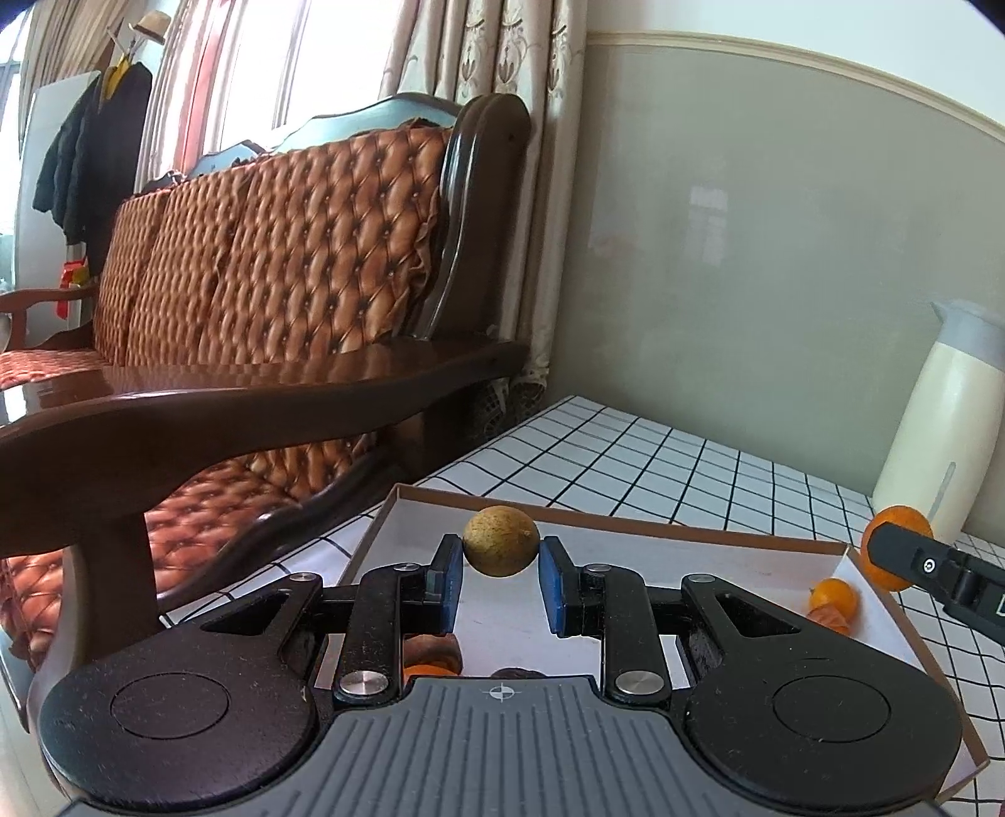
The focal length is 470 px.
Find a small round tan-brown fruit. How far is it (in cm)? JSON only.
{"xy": [501, 539], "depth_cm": 14.0}
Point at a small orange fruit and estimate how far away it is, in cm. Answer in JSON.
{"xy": [833, 601], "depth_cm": 24.0}
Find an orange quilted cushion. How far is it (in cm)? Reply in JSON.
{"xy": [283, 264], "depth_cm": 61.3}
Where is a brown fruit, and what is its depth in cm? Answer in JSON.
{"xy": [434, 651], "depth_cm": 18.4}
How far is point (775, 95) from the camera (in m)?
0.412
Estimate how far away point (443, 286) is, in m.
0.521
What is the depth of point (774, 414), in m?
0.538
